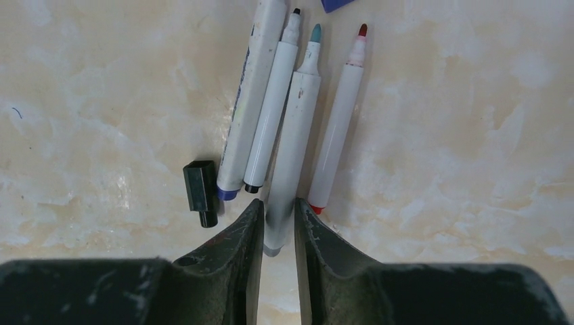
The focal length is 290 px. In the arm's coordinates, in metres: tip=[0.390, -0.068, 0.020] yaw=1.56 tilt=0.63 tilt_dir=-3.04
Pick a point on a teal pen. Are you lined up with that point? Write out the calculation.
Teal pen: pixel (296, 135)
Spot straight below the gripper: (279, 204)
Error right in the picture: about 0.009 m
Error up in the picture: about 0.037 m
Picture right, in the arm's axes = (cos(yaw), sin(yaw)) = (cos(1.56), sin(1.56)) = (0.011, 1.000)
Picture up, in the arm's axes = (-sin(yaw), cos(yaw)) = (-1.000, 0.011)
Move = error right * picture right + error up * picture up = 0.009 * (0.011, 1.000) + 0.037 * (-1.000, 0.011) = (-0.037, 0.009) m
Goal = tip + move = (0.390, -0.068) + (-0.037, 0.009) = (0.353, -0.059) m
Length of the move = sqrt((-0.037)^2 + 0.009^2) = 0.038 m
Lined up (within 0.02 m)? 0.038 >= 0.02, so no
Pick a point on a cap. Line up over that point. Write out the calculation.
Cap: pixel (200, 191)
Spot straight below the gripper: (279, 204)
Error right in the picture: about -0.038 m
Error up in the picture: about 0.009 m
Picture right, in the arm's axes = (cos(yaw), sin(yaw)) = (cos(1.56), sin(1.56)) = (0.011, 1.000)
Picture up, in the arm's axes = (-sin(yaw), cos(yaw)) = (-1.000, 0.011)
Move = error right * picture right + error up * picture up = -0.038 * (0.011, 1.000) + 0.009 * (-1.000, 0.011) = (-0.009, -0.038) m
Goal = tip + move = (0.390, -0.068) + (-0.009, -0.038) = (0.381, -0.106) m
Length of the move = sqrt((-0.009)^2 + (-0.038)^2) = 0.039 m
Lined up to begin with (within 0.02 m)? 0.039 >= 0.02, so no
